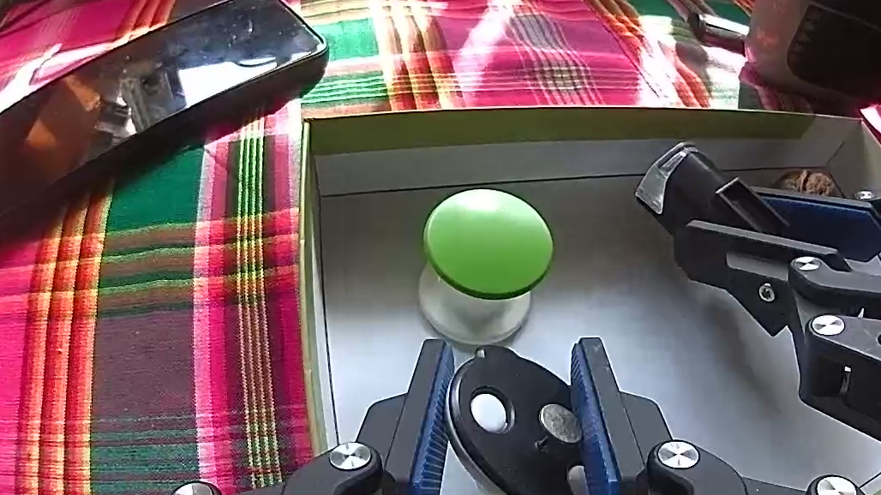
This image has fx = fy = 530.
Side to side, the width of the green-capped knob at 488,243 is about 3 cm.
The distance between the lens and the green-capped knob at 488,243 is 13 cm.
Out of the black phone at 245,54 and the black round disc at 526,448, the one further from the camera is the black phone.
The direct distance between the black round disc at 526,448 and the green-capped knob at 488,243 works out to 5 cm.
